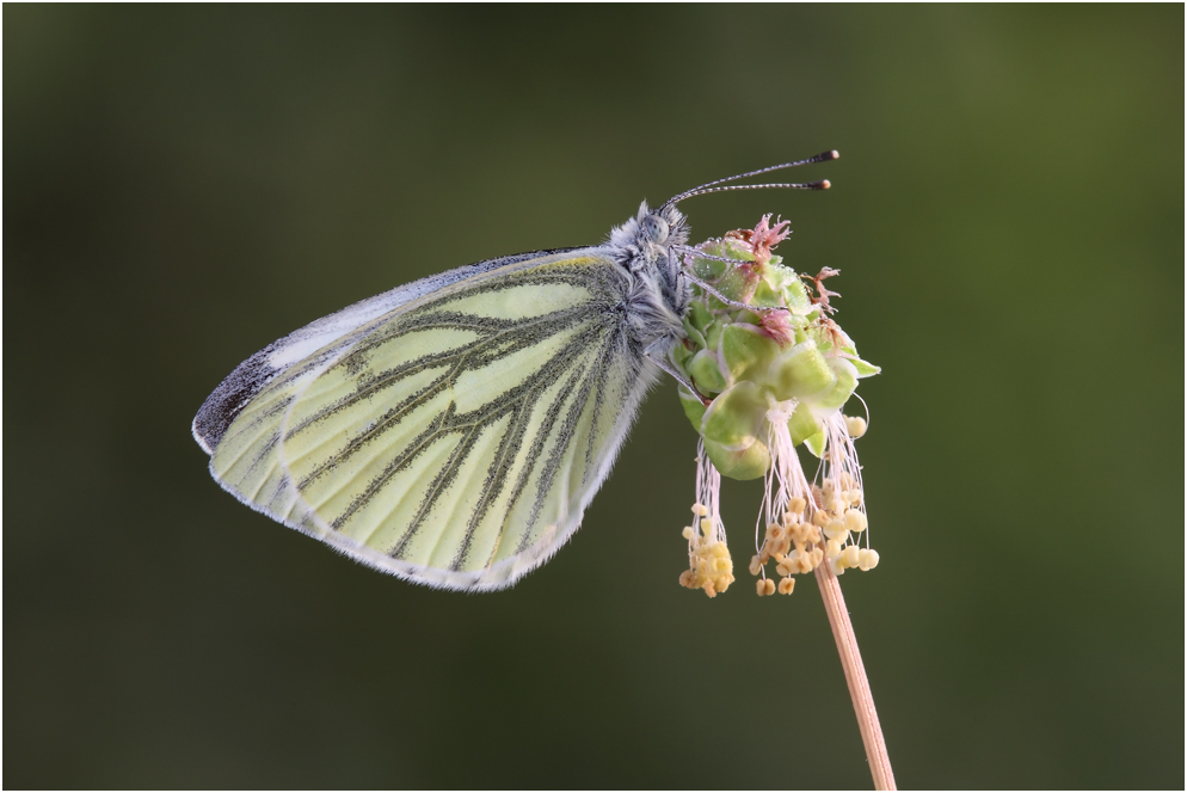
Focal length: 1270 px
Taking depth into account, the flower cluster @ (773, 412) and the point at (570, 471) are 0.8 in apart.
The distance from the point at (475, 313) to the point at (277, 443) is 0.6 in.
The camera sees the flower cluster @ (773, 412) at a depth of 2.4 in.
